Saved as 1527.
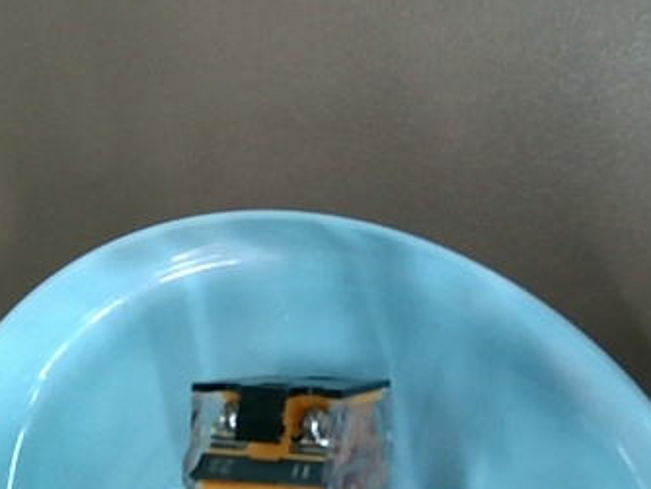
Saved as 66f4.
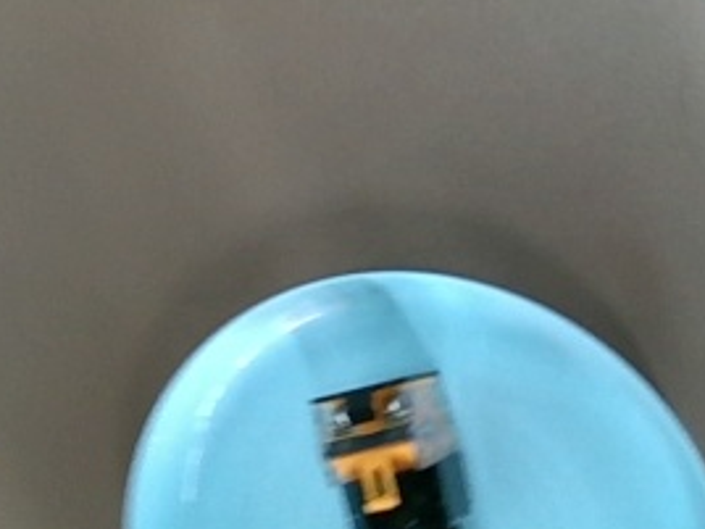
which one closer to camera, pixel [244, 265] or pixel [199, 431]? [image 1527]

Pixel [199, 431], I think.

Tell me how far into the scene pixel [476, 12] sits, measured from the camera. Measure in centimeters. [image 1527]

About 14.8cm from the camera.

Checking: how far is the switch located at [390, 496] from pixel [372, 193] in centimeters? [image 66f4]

approx 8.8cm

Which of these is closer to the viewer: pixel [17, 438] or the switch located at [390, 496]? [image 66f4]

Going with the switch located at [390, 496].

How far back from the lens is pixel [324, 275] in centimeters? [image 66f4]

31.1cm from the camera.

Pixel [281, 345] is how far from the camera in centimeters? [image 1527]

It's roughly 16.2cm from the lens.

